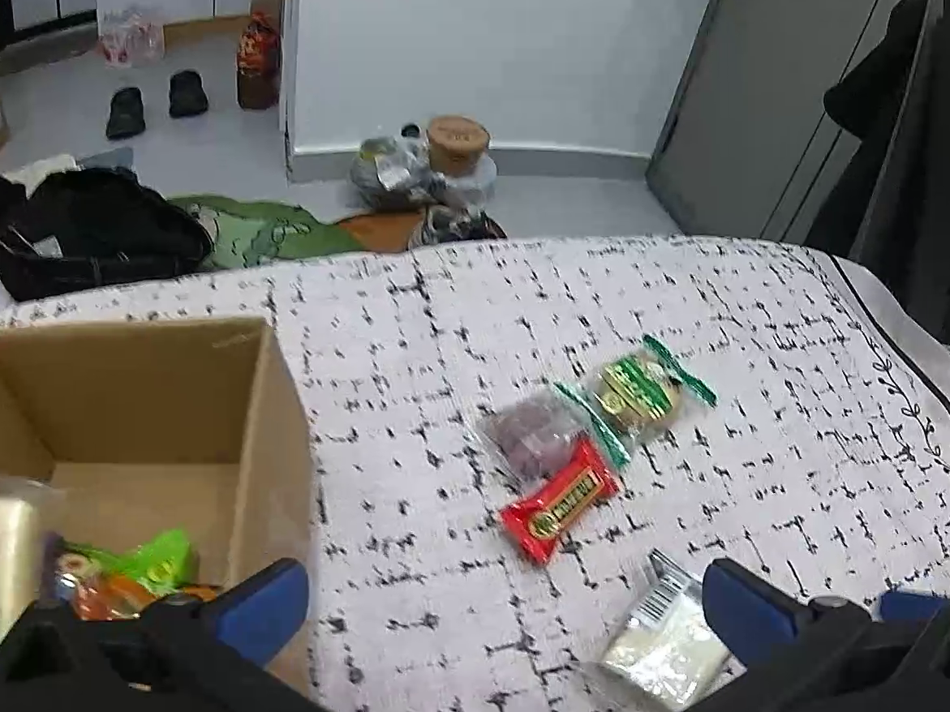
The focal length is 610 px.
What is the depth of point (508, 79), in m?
1.216
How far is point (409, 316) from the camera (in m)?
0.381
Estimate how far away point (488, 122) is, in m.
1.307
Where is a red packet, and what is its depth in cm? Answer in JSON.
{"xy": [539, 517], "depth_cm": 28.8}
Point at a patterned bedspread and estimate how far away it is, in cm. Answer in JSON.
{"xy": [849, 462], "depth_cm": 34.3}
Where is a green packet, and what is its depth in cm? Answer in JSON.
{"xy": [634, 396], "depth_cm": 34.2}
